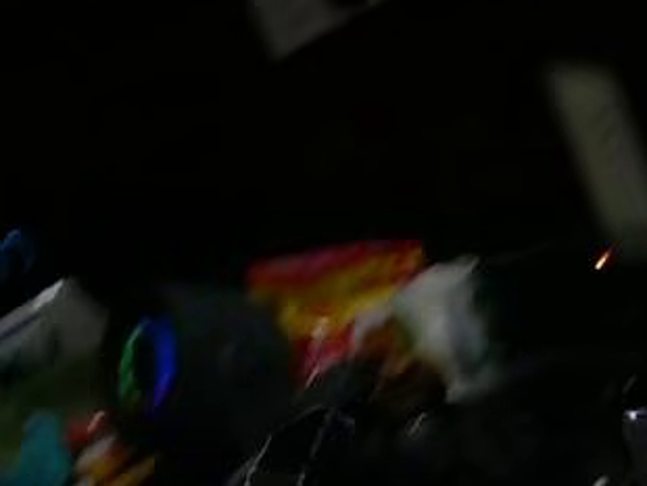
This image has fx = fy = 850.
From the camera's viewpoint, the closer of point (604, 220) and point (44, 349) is point (604, 220).
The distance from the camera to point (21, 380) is 78 centimetres.
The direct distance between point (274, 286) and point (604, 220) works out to 30 centimetres.
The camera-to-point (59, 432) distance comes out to 78 centimetres.
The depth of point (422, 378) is 62 centimetres.
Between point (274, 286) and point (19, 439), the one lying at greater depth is point (19, 439).
